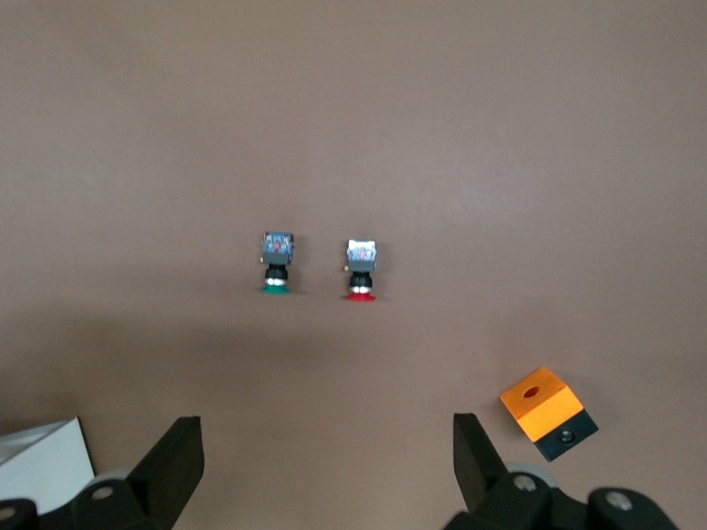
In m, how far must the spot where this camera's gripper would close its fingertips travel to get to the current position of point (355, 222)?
0.41

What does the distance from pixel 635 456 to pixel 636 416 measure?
56mm

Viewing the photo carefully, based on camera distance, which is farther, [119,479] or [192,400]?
[192,400]

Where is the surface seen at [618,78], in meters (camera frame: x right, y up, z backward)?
(0.324, 0.233, -0.524)

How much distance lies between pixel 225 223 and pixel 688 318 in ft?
2.03

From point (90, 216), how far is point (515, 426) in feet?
2.13

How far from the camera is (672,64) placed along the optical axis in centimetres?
51.8

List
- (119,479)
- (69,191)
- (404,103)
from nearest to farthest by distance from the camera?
(119,479), (404,103), (69,191)

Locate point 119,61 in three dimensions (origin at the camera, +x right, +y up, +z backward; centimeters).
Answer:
(-31.1, 27.1, -55.7)

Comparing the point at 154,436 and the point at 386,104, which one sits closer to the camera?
the point at 386,104

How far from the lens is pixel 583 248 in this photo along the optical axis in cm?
54.8

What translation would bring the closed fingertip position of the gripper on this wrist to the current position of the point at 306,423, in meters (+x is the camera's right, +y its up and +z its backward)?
(-0.058, -0.159, -0.431)

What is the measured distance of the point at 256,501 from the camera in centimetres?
61.1

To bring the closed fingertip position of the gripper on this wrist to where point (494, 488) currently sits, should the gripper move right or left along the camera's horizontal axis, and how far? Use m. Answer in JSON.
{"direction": "right", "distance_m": 0.046}

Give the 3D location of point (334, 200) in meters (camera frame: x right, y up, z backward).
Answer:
(-0.029, 0.087, -0.560)

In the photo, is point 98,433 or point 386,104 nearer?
point 386,104

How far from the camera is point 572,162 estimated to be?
537mm

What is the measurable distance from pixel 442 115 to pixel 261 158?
24.0 cm

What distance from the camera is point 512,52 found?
0.53 m

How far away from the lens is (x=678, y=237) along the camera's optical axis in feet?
1.77

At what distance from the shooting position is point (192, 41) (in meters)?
0.55

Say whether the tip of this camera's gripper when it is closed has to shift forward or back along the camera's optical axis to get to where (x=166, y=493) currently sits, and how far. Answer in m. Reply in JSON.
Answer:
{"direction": "back", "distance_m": 0.042}

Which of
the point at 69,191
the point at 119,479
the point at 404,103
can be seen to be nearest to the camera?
the point at 119,479

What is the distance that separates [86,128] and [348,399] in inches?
20.06

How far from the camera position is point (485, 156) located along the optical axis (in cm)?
54.3

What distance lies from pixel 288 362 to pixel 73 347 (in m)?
0.31

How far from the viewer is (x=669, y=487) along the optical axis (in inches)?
22.60
